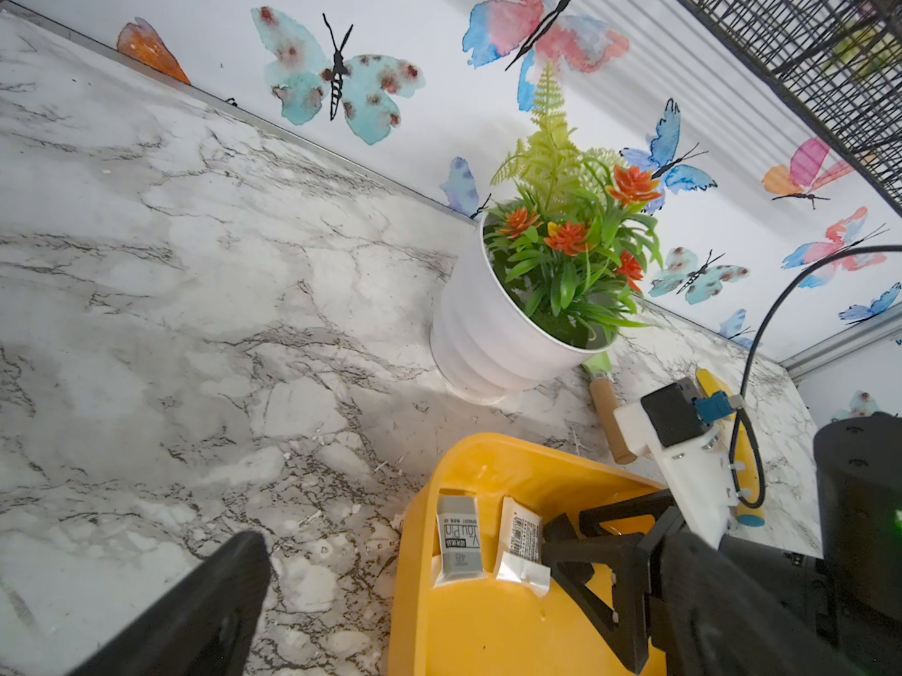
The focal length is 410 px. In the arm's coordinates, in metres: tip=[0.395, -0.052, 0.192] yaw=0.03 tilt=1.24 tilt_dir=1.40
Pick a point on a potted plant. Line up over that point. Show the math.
Potted plant: at (541, 294)
Spot straight below the gripper: (284, 632)
Error right in the image ≈ 0.092 m
Error up in the image ≈ 0.164 m
Image right, in the arm's axes = (cos(yaw), sin(yaw)) = (cos(0.03), sin(0.03)) = (1.000, 0.030)
Image up, in the arm's axes = (-sin(yaw), cos(yaw)) = (-0.030, 1.000)
Move = error right * image right + error up * image up = 0.092 * (1.000, 0.030) + 0.164 * (-0.030, 1.000) = (0.087, 0.167) m
New position = tip + move = (0.395, -0.052) + (0.087, 0.167) = (0.482, 0.115) m
Length of the move = sqrt(0.087^2 + 0.167^2) = 0.188 m
Already lined up (within 0.02 m)? 0.188 >= 0.02, so no
